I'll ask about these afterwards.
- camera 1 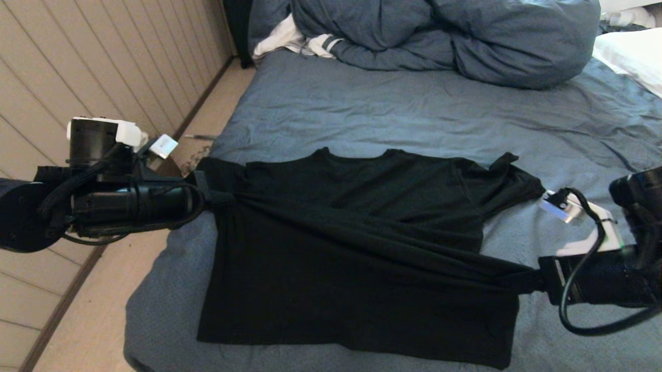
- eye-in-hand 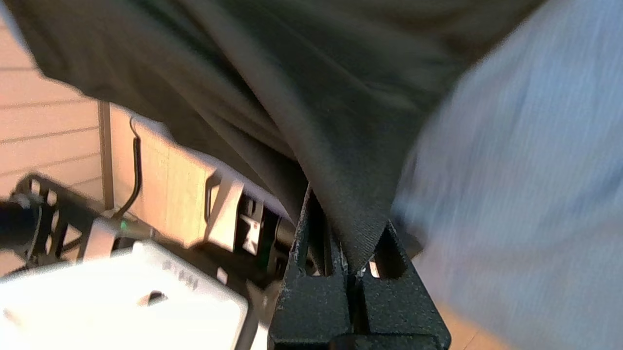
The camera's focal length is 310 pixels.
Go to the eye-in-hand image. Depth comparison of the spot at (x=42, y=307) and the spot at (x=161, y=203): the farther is the spot at (x=161, y=203).
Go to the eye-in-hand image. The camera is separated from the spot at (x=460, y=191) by 182 millimeters.
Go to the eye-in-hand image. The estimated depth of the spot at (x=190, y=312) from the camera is 351 millimeters.
